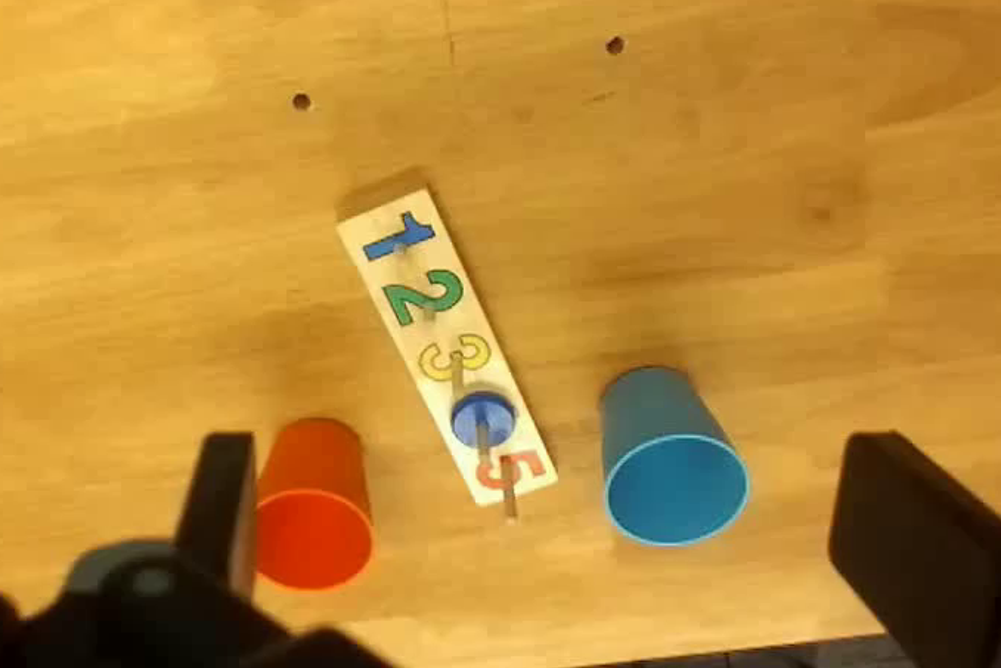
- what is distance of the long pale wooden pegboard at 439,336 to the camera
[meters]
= 0.612
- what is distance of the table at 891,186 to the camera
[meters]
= 0.566
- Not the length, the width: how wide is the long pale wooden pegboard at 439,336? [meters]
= 0.054
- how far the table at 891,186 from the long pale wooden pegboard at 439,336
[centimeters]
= 24.9
